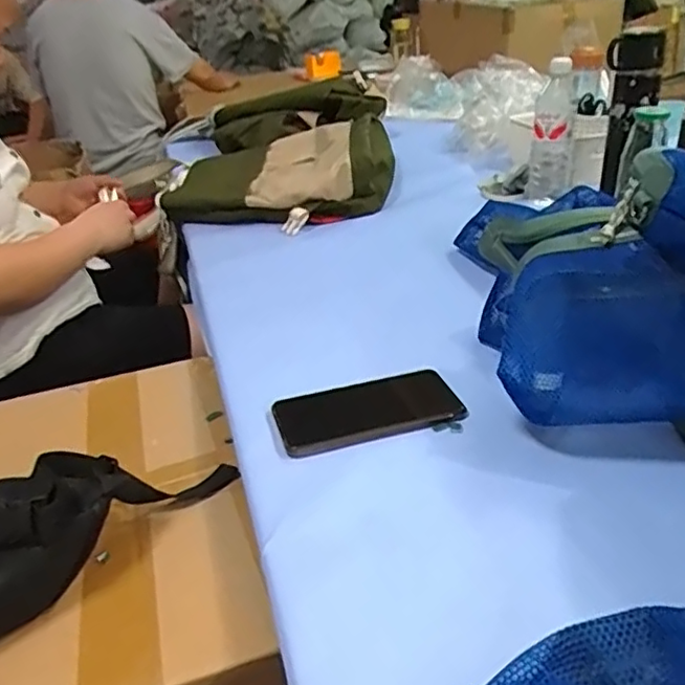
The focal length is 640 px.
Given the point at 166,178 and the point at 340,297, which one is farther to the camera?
the point at 166,178

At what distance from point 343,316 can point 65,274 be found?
0.49 metres

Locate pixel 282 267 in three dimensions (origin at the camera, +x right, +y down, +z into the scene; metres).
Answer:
(-0.084, -0.105, 0.891)

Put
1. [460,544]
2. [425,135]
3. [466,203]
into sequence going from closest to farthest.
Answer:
1. [460,544]
2. [466,203]
3. [425,135]

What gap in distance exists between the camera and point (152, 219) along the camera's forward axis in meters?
1.13

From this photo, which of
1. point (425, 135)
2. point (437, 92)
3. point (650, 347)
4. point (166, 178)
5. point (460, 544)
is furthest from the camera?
point (437, 92)

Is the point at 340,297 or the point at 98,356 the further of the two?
the point at 98,356

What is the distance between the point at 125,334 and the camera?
1090mm

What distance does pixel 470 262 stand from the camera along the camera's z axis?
90.9 cm

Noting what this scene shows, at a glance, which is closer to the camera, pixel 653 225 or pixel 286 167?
pixel 653 225

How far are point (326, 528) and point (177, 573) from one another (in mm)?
121

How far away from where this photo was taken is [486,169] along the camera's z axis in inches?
49.05

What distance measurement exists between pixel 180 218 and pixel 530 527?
81.0 cm

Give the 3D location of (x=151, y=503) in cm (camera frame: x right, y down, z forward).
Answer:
(-16.8, 14.1, 55.9)

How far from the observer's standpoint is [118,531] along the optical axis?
540 mm

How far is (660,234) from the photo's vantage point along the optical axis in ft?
1.73

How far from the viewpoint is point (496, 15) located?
193.4 centimetres

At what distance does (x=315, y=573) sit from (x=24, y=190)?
94.9 cm

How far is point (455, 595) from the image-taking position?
0.43 meters

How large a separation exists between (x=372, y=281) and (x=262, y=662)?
0.54 metres

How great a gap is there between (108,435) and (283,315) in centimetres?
25.6

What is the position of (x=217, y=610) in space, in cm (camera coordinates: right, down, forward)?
(-9.0, 19.3, 45.8)

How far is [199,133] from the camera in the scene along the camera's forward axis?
5.084 feet
